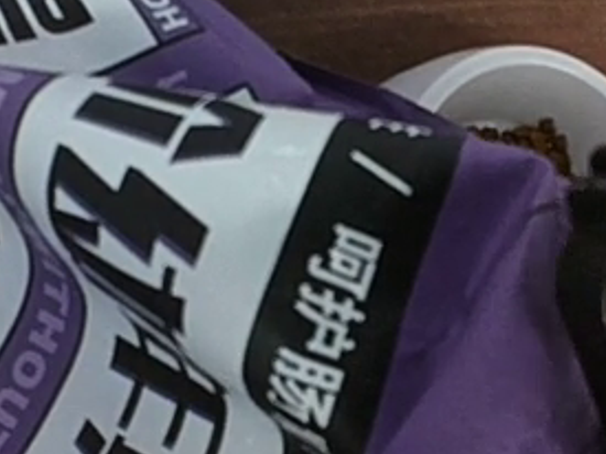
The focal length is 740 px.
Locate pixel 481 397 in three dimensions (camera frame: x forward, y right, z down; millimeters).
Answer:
(78, 19, 19)

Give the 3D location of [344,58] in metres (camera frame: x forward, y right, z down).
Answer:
(0.325, 0.018, -0.075)

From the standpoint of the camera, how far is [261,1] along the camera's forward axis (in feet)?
1.052

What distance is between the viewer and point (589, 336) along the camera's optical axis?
0.216ft

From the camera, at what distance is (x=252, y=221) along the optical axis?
9.5cm

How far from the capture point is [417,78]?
0.289 meters

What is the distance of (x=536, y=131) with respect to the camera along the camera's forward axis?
1.064 ft

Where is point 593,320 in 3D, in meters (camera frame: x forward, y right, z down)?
(0.064, 0.027, 0.009)

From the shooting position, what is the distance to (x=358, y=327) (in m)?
0.090

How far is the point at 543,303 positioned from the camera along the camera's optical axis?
0.082 m

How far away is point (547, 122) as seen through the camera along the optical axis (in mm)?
320

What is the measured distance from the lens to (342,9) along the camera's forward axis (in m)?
0.329
